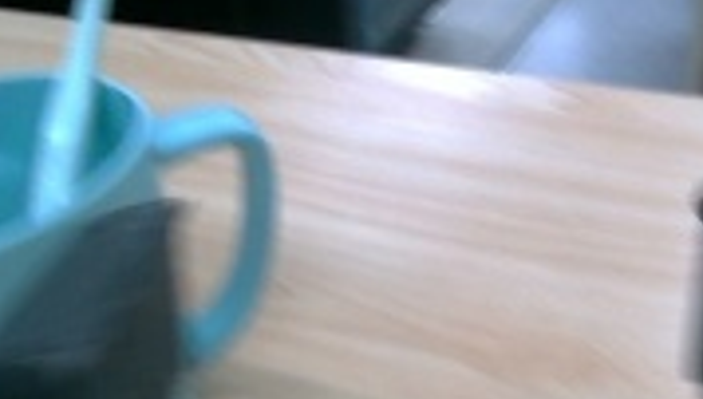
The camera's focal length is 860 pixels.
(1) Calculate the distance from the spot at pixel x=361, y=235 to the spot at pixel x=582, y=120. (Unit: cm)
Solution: around 12.4 cm
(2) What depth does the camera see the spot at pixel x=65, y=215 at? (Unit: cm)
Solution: around 17.8 cm
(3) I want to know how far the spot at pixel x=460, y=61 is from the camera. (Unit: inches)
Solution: around 78.2 in
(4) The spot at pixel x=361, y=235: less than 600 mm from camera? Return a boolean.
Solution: true
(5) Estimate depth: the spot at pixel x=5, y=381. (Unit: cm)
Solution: around 6.5 cm
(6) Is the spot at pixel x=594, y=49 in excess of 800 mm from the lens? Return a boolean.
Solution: true
